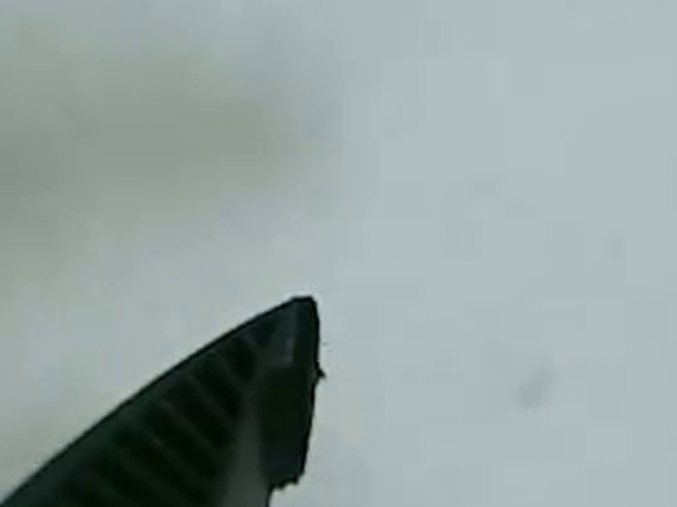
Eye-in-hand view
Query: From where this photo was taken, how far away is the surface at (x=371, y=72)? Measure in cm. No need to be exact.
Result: It's about 17 centimeters away.
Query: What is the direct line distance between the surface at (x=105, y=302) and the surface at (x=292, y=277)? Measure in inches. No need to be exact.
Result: roughly 1 inch
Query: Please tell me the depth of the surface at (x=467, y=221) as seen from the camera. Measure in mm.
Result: Its depth is about 182 millimeters.
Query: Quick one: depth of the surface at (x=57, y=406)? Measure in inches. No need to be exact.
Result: Around 6 inches.
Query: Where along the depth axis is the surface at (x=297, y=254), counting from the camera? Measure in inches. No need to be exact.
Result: 7 inches from the camera.
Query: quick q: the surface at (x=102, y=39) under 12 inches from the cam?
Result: yes
